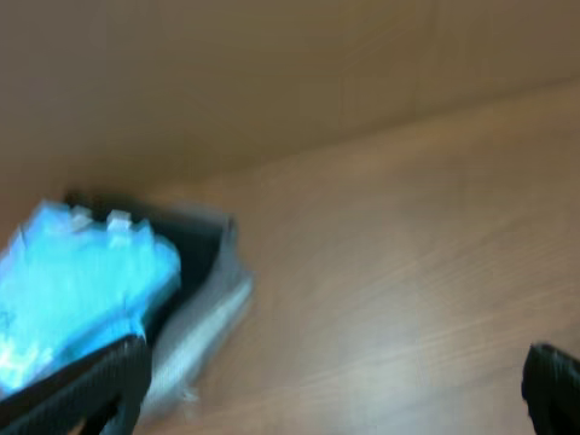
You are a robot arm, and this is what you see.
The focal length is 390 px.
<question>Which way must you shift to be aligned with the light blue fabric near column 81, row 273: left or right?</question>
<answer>left</answer>
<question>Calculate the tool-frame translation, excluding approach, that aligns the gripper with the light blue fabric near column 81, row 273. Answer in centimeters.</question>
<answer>left by 27.1, then down by 16.0</answer>
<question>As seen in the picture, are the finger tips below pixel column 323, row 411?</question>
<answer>no</answer>
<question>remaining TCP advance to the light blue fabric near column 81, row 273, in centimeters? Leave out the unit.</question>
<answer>27.0</answer>
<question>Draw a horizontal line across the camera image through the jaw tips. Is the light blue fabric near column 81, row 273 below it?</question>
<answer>no</answer>
